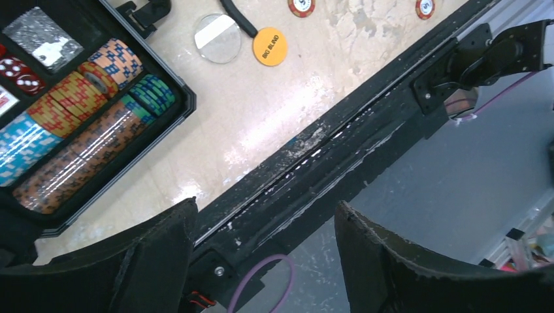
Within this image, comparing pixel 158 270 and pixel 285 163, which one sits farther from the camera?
pixel 285 163

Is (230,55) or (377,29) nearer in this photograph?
(230,55)

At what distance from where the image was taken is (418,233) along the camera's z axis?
55.7 centimetres

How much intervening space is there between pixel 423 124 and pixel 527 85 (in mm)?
299

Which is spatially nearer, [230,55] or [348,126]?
[230,55]

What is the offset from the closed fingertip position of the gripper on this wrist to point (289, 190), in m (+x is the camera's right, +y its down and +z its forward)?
(0.021, 0.024, 0.281)

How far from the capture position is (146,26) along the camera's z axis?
0.924 ft

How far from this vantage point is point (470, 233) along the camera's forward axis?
0.62 meters

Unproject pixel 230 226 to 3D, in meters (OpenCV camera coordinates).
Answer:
(-0.073, 0.098, 0.407)

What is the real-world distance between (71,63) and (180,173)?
0.542ft

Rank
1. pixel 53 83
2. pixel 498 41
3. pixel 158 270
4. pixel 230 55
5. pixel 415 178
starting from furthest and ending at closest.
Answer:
pixel 415 178 → pixel 498 41 → pixel 230 55 → pixel 53 83 → pixel 158 270

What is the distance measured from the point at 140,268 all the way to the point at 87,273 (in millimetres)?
25

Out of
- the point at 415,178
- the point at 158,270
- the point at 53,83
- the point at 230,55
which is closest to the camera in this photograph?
the point at 158,270

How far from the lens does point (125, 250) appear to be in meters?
0.08

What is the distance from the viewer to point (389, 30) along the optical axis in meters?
0.44

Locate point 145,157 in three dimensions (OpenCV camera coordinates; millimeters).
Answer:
(-168, -2, 345)

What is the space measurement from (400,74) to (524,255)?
1.938ft

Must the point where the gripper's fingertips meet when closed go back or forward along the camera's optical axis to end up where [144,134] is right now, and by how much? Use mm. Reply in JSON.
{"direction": "forward", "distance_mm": 156}

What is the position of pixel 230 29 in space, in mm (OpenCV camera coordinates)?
(-63, -162, 347)

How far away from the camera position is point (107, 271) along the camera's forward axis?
2.70 inches

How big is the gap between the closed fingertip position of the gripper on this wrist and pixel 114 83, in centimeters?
23.3

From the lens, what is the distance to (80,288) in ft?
0.20

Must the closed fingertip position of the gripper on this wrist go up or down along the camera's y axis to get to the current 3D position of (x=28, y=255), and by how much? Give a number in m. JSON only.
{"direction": "down", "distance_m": 0.068}

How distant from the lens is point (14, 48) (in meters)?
0.27

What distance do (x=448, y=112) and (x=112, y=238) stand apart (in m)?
0.57

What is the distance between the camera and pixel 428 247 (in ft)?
1.89

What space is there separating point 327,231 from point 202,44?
33.8 centimetres
